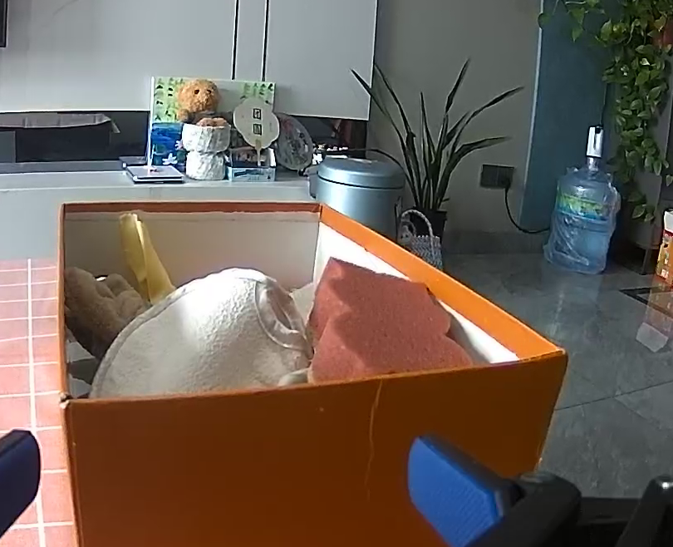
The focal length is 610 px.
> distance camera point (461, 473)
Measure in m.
0.11 m
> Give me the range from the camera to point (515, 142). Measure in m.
2.41 m
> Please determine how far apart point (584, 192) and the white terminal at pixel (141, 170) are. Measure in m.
I can't see the white terminal here.
